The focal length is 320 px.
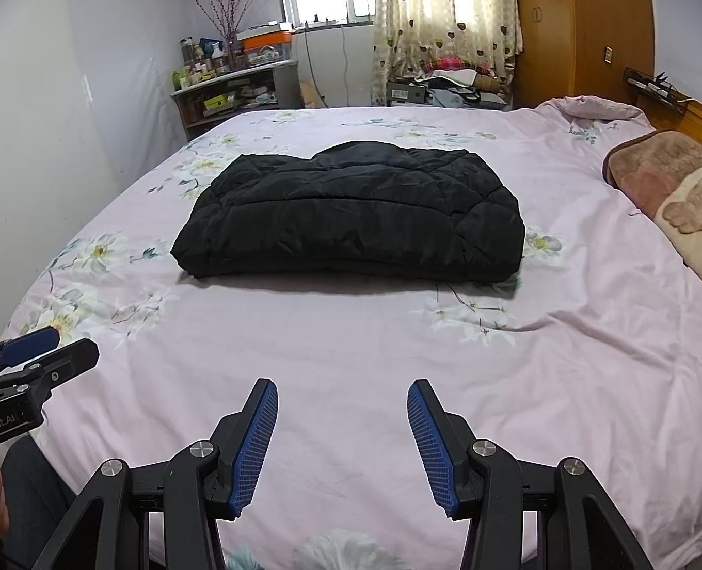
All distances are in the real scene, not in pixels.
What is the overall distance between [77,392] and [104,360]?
6.4cm

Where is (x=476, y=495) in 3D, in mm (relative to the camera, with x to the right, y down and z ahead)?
(31, 49, 59)

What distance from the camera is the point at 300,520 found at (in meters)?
0.207

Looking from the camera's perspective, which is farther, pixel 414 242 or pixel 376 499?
pixel 414 242

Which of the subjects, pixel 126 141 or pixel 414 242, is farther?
pixel 126 141

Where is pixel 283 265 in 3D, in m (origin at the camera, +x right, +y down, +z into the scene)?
(-0.087, -0.026, 0.404)

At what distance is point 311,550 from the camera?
0.187 meters

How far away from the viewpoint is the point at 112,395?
291 millimetres

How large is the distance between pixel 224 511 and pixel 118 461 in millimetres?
33

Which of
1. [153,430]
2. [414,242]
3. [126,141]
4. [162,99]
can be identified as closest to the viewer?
[153,430]

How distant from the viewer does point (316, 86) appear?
1.862m

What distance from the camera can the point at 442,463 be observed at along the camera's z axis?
73 mm

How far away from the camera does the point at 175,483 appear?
0.185 feet

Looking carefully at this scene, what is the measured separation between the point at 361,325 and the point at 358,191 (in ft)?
0.545

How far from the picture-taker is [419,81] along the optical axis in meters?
1.580

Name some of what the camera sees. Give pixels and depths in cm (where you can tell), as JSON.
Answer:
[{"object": "jacket", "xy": [353, 214], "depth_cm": 37.8}, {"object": "pillow", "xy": [693, 209]}, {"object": "bed", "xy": [342, 332], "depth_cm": 35.5}]

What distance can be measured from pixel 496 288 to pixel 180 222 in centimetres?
57.5

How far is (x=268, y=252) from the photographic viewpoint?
38.6 centimetres
